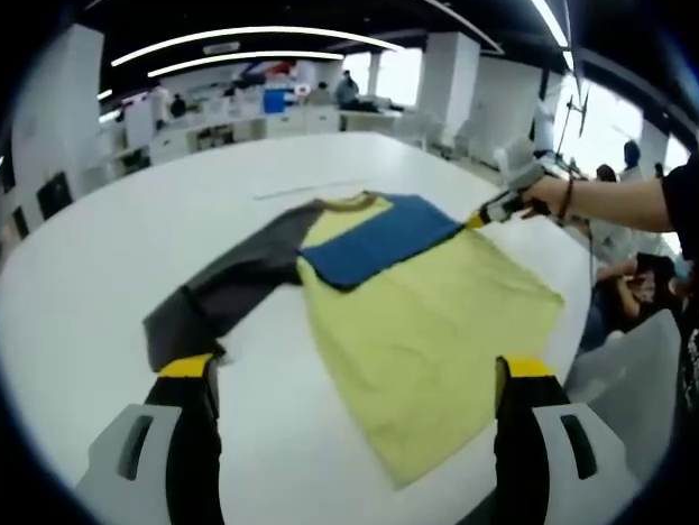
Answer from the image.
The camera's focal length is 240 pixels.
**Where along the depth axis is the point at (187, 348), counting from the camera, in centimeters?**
18.8 centimeters

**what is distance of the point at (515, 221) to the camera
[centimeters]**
48.2 centimeters

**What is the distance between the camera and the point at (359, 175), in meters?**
0.580 meters

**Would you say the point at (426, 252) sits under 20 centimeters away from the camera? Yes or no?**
no

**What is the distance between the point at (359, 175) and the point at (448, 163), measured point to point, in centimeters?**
45.8 centimeters

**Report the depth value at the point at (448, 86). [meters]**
3.079 meters

